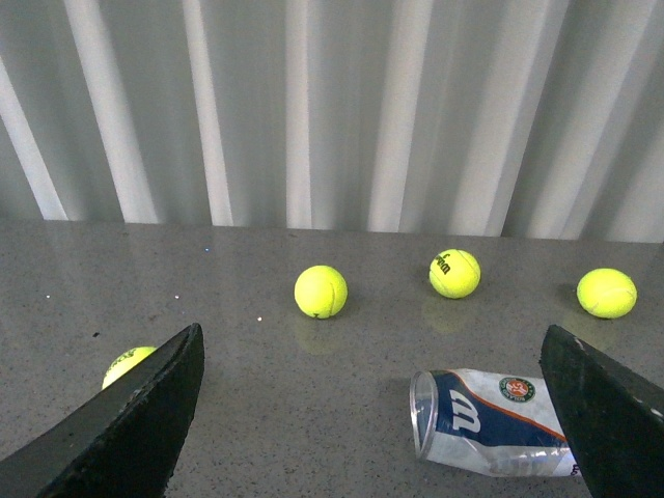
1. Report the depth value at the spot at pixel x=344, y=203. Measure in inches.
29.1in or so.
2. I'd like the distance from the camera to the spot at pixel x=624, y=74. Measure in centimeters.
About 59.1cm from the camera.
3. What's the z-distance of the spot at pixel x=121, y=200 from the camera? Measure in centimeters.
It's 73.5cm away.
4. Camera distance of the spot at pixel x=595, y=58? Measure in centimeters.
60.1cm from the camera.
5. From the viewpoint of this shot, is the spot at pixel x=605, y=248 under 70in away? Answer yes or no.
yes
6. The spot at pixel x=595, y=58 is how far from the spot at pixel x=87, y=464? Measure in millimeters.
I get 757mm.
